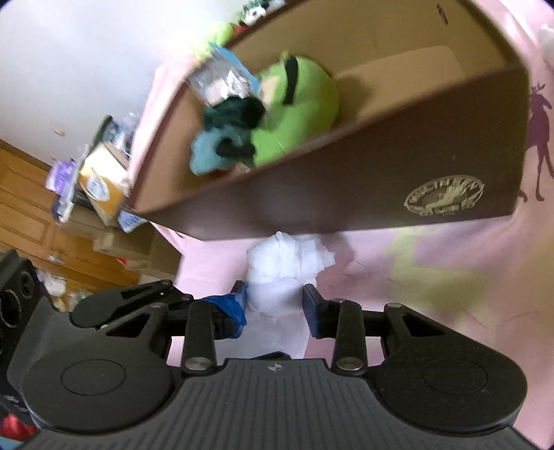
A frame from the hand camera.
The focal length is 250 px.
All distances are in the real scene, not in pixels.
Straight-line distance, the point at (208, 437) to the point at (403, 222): 15.2 cm.
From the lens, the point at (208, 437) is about 3.5 cm away.
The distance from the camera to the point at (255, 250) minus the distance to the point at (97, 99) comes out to -70.9 cm.
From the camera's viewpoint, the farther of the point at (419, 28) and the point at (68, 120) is the point at (68, 120).
